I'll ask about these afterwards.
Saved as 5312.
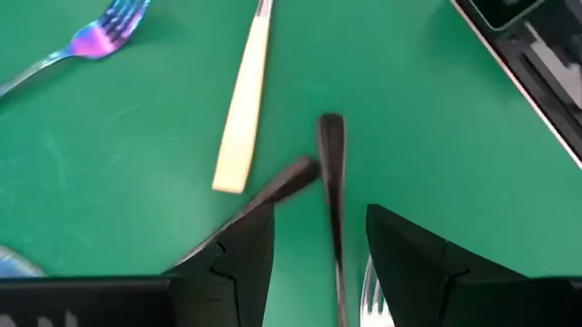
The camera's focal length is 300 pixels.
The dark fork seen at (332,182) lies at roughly 18 cm from the camera.
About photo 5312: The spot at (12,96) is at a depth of 18 cm.
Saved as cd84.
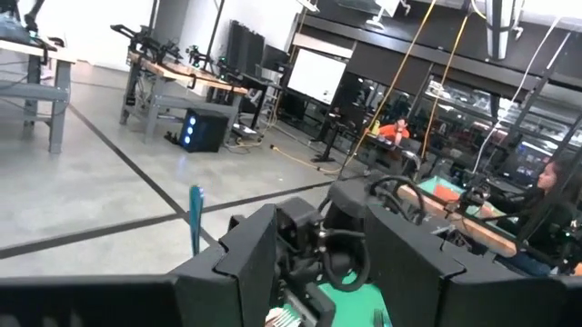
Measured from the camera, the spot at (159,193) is 237 cm away.
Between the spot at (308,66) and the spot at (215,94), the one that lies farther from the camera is the spot at (308,66).
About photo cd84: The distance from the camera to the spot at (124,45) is 439 cm.
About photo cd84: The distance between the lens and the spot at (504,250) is 168 cm.
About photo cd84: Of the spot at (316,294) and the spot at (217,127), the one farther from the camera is the spot at (217,127).
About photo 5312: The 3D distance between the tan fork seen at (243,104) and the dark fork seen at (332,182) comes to 7 cm.
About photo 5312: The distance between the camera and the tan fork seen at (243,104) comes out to 18 cm.
